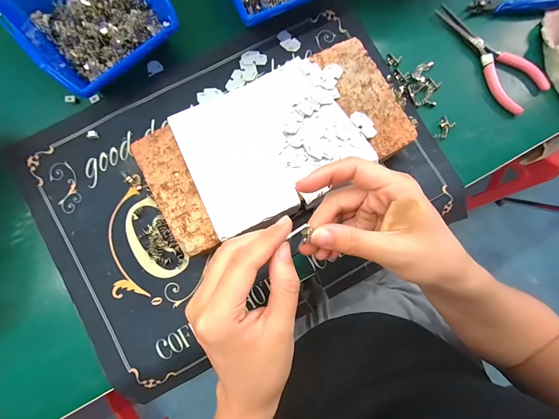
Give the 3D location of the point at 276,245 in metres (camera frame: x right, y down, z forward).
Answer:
(-0.002, 0.023, 0.173)

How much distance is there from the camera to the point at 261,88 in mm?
240

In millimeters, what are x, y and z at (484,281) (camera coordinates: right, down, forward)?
(154, 54, 204)

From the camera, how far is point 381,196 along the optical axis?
0.598ft

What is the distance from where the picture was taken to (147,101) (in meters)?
0.28

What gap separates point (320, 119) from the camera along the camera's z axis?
232 millimetres

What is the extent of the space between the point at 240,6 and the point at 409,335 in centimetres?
36.9

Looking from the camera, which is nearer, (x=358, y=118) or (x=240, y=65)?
(x=358, y=118)

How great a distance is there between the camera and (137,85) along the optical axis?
0.930 ft

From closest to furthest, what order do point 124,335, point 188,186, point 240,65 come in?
1. point 188,186
2. point 124,335
3. point 240,65

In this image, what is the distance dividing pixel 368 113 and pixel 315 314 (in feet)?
0.77

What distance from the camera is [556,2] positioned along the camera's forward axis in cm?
31.3

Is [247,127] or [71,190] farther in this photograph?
[71,190]

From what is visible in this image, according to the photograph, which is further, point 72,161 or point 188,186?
point 72,161

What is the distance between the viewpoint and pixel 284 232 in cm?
17.7

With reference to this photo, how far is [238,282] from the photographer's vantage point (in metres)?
0.16

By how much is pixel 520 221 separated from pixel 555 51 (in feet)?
3.46

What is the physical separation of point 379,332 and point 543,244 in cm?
119.4

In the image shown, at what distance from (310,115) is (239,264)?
14.2 cm

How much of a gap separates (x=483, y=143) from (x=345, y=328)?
251mm

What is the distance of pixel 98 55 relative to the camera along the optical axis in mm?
267

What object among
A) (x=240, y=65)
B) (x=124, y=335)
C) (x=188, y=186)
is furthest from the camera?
(x=240, y=65)

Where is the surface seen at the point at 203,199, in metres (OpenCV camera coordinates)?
(-0.063, -0.008, 0.223)
